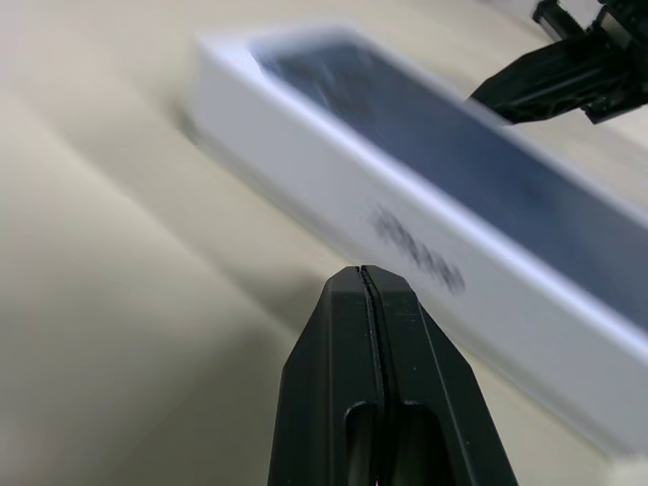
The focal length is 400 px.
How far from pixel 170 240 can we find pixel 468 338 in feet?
0.276

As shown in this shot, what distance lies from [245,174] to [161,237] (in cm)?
3.5

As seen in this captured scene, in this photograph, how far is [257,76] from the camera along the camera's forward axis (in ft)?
0.410

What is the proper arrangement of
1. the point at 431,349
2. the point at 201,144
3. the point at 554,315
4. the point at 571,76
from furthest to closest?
the point at 571,76, the point at 201,144, the point at 554,315, the point at 431,349

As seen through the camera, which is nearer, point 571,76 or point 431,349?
point 431,349

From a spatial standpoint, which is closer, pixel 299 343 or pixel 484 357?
pixel 299 343

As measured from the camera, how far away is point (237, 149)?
128 mm

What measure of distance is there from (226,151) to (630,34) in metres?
0.183

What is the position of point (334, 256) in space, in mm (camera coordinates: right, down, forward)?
(3, 3, 116)

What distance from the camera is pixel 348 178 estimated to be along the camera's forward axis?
11.1 centimetres

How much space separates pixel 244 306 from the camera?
0.330 ft

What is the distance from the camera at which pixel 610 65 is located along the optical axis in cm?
18.0

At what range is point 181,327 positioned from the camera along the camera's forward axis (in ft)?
0.300

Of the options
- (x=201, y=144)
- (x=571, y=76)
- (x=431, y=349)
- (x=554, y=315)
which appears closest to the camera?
(x=431, y=349)

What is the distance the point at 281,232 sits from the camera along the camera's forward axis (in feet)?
0.386

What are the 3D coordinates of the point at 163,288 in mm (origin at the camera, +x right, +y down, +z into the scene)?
(-39, 10, 97)

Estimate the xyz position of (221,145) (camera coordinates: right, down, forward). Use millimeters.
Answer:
(-33, -32, 128)

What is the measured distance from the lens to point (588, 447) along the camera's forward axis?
0.351 ft

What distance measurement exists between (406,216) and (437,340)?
4.4 centimetres

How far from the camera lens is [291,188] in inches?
4.83

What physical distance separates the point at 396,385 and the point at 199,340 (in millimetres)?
50
